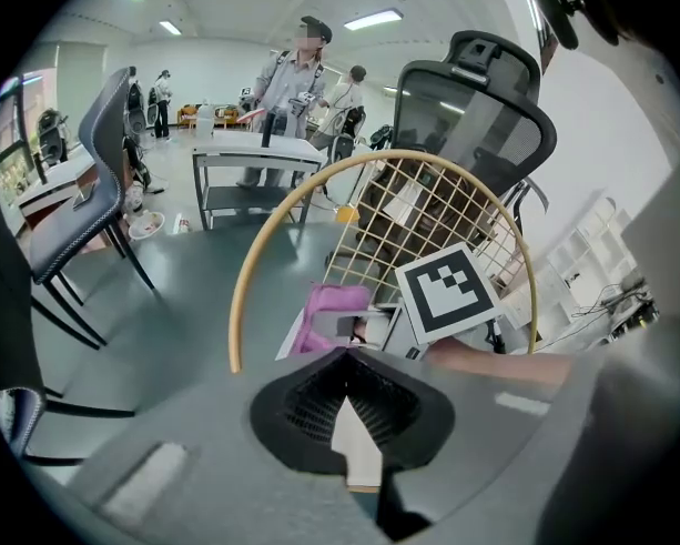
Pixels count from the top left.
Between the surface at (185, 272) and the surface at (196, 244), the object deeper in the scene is the surface at (196, 244).
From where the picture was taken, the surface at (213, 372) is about 45.6 centimeters away.
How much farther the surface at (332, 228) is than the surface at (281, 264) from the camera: 36.3 centimeters.
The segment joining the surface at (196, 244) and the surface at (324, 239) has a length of 77.3 centimeters.
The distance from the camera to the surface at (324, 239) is 111.0 centimeters.
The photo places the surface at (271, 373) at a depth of 7.0 centimeters.
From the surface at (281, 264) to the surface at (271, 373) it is 84.1 centimeters.
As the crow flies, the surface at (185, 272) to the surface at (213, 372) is 48.8 centimeters.
